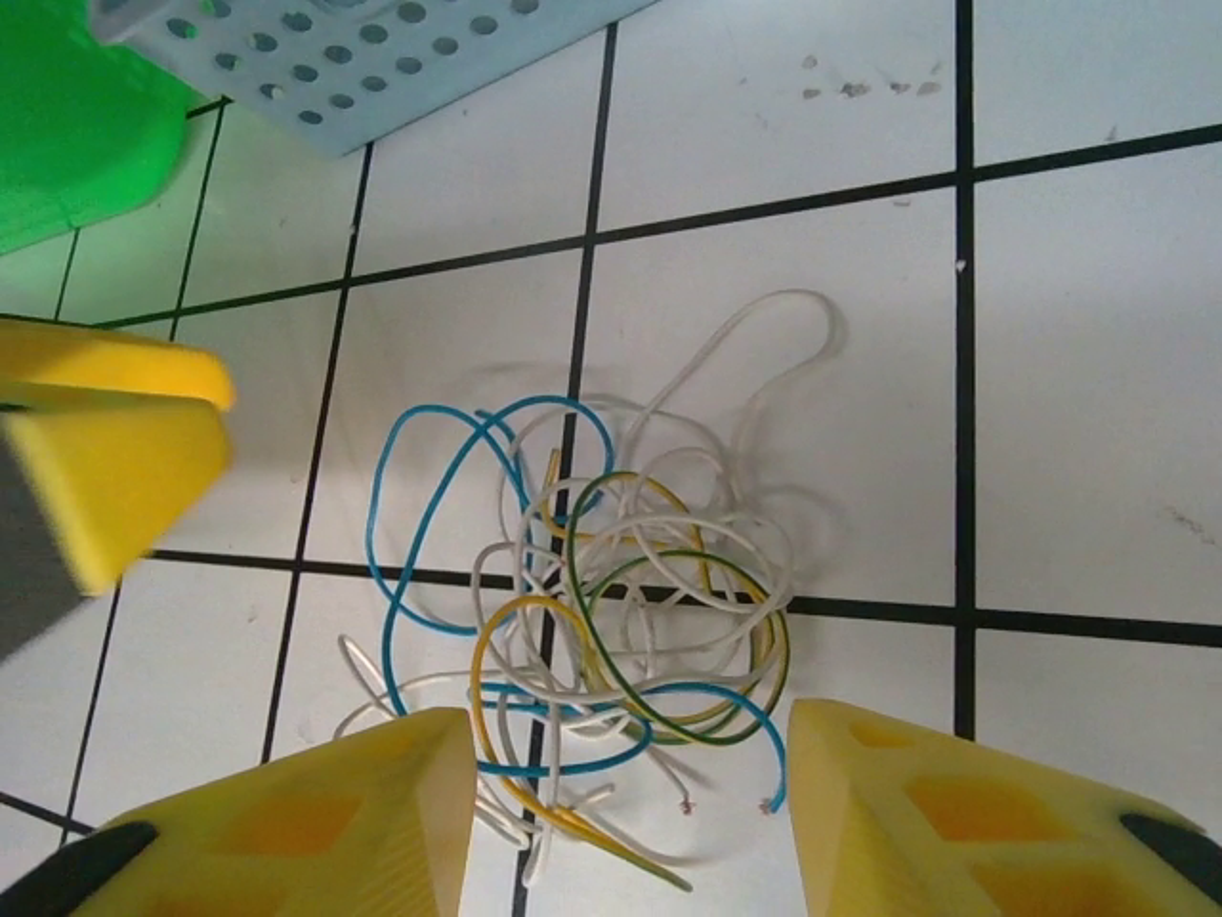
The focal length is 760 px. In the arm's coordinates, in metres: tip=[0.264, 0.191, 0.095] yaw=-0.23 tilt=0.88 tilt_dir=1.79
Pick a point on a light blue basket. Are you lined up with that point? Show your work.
Light blue basket: pixel (340, 71)
Where the gripper would land, going straight down: (804, 723)
Gap right in the picture ~ -0.117 m
Gap up in the picture ~ 0.198 m
Picture right, in the arm's axes = (cos(yaw), sin(yaw)) = (cos(-0.23), sin(-0.23)) = (0.974, -0.228)
Picture up, in the arm's axes = (-sin(yaw), cos(yaw)) = (0.228, 0.974)
Move = gap right * picture right + gap up * picture up = -0.117 * (0.974, -0.228) + 0.198 * (0.228, 0.974) = (-0.069, 0.220) m
Goal = tip + move = (0.264, 0.191) + (-0.069, 0.220) = (0.195, 0.411) m
Length of the move = sqrt((-0.069)**2 + 0.220**2) = 0.231 m
Lined up (within 0.02 m)? 0.231 >= 0.02, so no
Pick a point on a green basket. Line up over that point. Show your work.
Green basket: pixel (90, 115)
Where the gripper would land, going straight down: (804, 723)
Gap right in the picture ~ -0.244 m
Gap up in the picture ~ 0.227 m
Picture right, in the arm's axes = (cos(yaw), sin(yaw)) = (cos(-0.23), sin(-0.23)) = (0.974, -0.228)
Picture up, in the arm's axes = (-sin(yaw), cos(yaw)) = (0.228, 0.974)
Move = gap right * picture right + gap up * picture up = -0.244 * (0.974, -0.228) + 0.227 * (0.228, 0.974) = (-0.186, 0.277) m
Goal = tip + move = (0.264, 0.191) + (-0.186, 0.277) = (0.078, 0.468) m
Length of the move = sqrt((-0.186)**2 + 0.277**2) = 0.334 m
Already lined up (within 0.02 m)? 0.334 >= 0.02, so no
